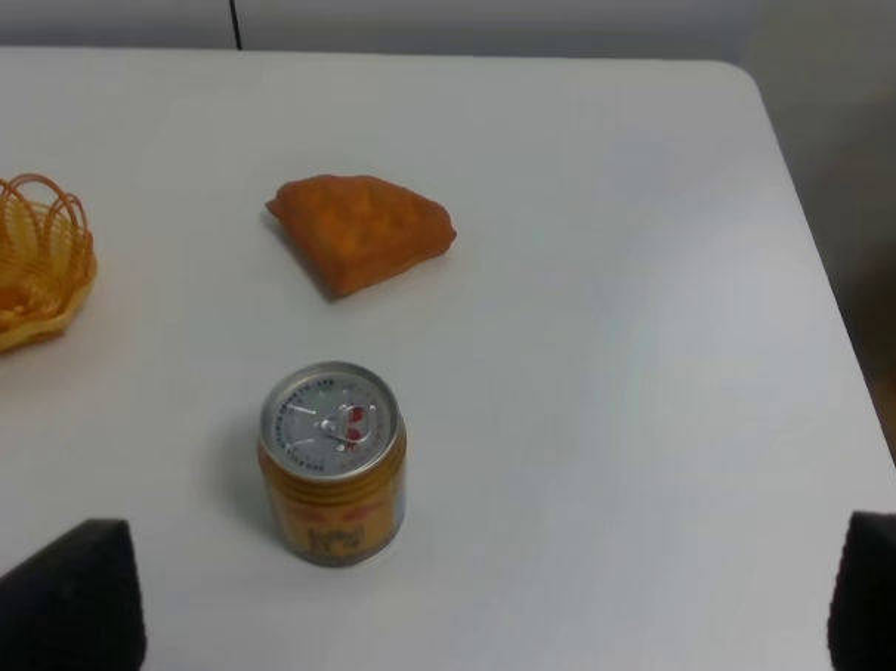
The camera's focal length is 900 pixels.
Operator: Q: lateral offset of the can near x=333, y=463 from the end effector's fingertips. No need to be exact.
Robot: Close to 2 in left.
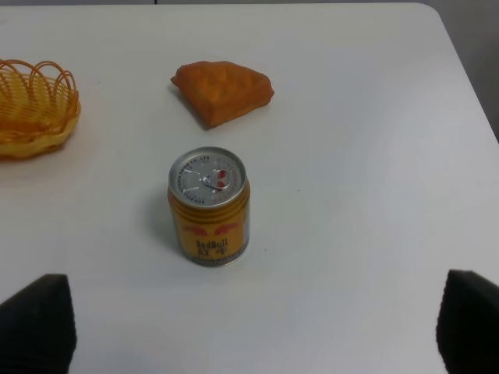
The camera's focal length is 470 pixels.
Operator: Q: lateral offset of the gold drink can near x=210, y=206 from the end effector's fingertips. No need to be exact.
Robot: Close to 1 in left.
